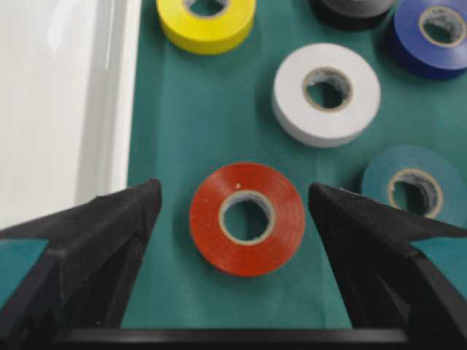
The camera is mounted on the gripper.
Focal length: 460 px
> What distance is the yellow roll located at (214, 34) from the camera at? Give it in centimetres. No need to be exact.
34 centimetres.
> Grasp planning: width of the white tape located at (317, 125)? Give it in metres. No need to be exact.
0.08 metres.
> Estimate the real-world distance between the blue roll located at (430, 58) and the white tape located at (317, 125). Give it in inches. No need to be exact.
4 inches.
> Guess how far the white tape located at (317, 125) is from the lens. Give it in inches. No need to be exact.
13 inches.
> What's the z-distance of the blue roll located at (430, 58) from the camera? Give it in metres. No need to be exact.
0.35 metres.
